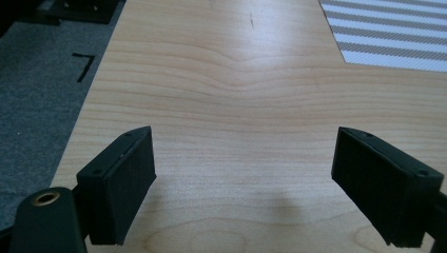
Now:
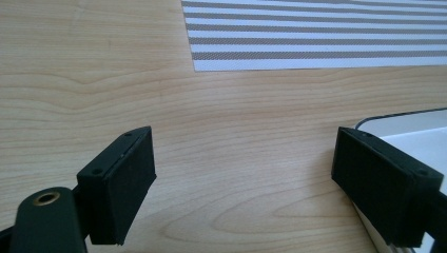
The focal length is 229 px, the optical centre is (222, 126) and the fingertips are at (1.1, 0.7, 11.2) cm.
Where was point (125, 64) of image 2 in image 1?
[273, 46]
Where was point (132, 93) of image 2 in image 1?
[286, 77]
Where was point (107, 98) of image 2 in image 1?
[262, 79]
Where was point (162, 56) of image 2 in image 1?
[308, 42]
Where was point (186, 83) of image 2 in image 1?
[339, 74]
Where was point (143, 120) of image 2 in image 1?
[305, 108]
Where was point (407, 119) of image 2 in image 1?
out of view
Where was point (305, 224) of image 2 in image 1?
out of view
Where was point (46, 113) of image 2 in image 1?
[207, 86]
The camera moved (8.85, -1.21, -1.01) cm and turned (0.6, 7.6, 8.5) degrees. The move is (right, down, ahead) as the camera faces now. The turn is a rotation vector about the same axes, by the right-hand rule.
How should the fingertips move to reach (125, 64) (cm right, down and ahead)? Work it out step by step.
Match in image 1: (273, 46)
Lens distortion: small
Without the rotation = (273, 46) rotated by (-0.6, -7.6, -8.5) degrees = (230, 46)
Parallax in x = 230 - 125 = 105 px
Pixels from centre = 230 - 222 = 8 px
Depth = (focal length * move right - pixels from centre * move ahead) / parallax = (229 * 8.85 - 8 * (-1.01)) / 105 = (2026.65 - (-8.08)) / 105 = 2034.73 / 105 = 19.4 cm
Right of the camera = (x - centre x) * depth / focal length = (125 - 222) * 19.4 / 229 = -8.2 cm
Down from the camera = (y - centre y) * depth / focal length = (64 - 126) * 19.4 / 229 = -5.3 cm
Offset = (right, down, depth) - fingertips = (-8.2, -5.3, 19.4) - (1.1, 0.7, 11.2) = (-9.3, -6.0, 8.2) cm
Between the fingers? no
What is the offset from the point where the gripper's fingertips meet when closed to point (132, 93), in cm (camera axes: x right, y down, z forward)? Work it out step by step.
Match in image 1: (286, 77)
Lens distortion: small
Without the rotation = (286, 77) rotated by (-0.6, -7.6, -8.5) degrees = (247, 74)
Parallax in x = 247 - 132 = 115 px
Pixels from centre = 247 - 222 = 25 px
Depth = (focal length * move right - pixels from centre * move ahead) / parallax = (229 * 8.85 - 25 * (-1.01)) / 115 = (2026.65 - (-25.25)) / 115 = 2051.9 / 115 = 17.8 cm
Right of the camera = (x - centre x) * depth / focal length = (132 - 222) * 17.8 / 229 = -7.0 cm
Down from the camera = (y - centre y) * depth / focal length = (93 - 126) * 17.8 / 229 = -2.6 cm
Offset = (right, down, depth) - fingertips = (-7.0, -2.6, 17.8) - (1.1, 0.7, 11.2) = (-8.1, -3.3, 6.6) cm
Between the fingers? no
